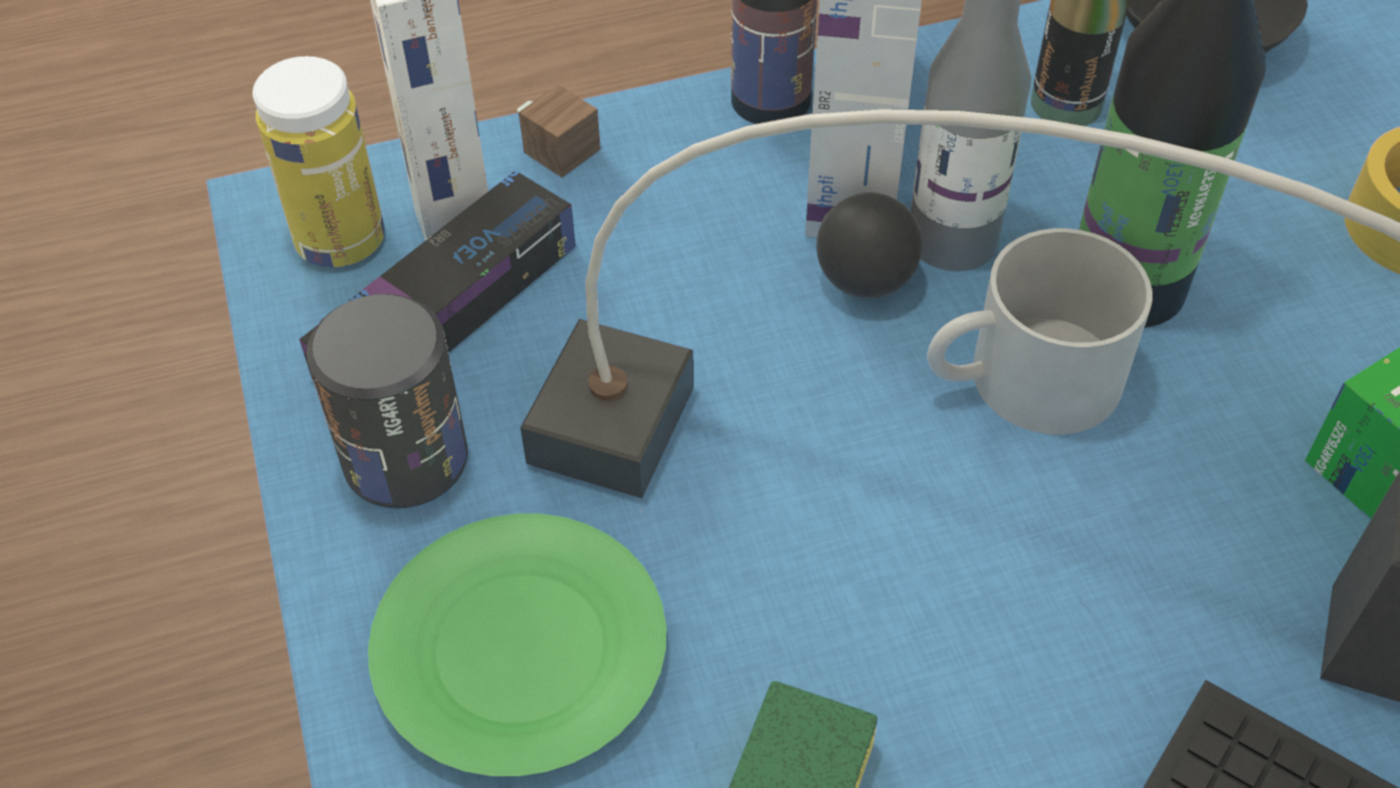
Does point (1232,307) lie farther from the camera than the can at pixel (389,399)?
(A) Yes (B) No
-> A
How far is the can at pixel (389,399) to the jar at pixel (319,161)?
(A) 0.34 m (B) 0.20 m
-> B
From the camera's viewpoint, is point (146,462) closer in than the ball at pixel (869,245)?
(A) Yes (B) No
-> B
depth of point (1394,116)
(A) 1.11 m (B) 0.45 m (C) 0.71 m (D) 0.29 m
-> A
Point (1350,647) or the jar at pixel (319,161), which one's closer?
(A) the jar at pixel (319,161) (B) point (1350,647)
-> B
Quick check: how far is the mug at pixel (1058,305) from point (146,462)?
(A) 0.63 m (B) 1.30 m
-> B
